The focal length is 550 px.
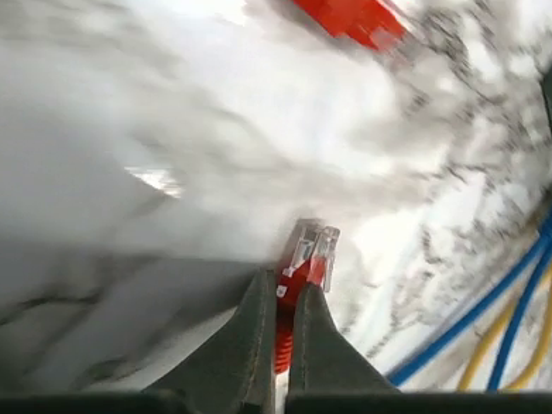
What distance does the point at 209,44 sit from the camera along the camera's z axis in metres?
0.110

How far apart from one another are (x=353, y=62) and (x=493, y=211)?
13.4 centimetres

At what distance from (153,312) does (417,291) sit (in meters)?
0.128

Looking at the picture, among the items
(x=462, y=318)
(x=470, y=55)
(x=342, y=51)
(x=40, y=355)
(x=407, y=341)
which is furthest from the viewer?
(x=462, y=318)

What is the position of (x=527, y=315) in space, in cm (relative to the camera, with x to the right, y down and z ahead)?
(16.9, 7.3, 35.7)

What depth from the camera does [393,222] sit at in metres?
0.186

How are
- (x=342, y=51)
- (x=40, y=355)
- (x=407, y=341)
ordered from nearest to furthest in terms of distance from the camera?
(x=40, y=355), (x=342, y=51), (x=407, y=341)

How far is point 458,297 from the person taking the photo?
0.257 m

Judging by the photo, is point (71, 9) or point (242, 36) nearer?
point (71, 9)

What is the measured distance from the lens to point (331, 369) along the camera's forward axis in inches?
3.39

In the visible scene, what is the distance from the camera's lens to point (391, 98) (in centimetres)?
15.6

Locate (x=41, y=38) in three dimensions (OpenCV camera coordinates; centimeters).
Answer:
(-3.6, -2.6, 9.0)

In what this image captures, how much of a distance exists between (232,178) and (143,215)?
23 mm

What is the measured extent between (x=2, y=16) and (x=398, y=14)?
3.75 inches

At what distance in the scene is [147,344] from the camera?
0.132m

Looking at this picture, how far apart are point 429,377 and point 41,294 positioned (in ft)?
0.723

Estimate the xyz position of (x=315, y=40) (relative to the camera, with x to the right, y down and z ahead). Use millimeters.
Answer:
(9, -38, 128)

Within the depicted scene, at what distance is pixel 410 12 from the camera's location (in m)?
0.146

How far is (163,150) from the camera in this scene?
0.113 meters

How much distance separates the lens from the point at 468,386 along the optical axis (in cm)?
31.4

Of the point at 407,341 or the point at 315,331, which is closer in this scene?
the point at 315,331

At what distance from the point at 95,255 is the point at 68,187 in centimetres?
1.6

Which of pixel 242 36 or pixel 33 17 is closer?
pixel 33 17
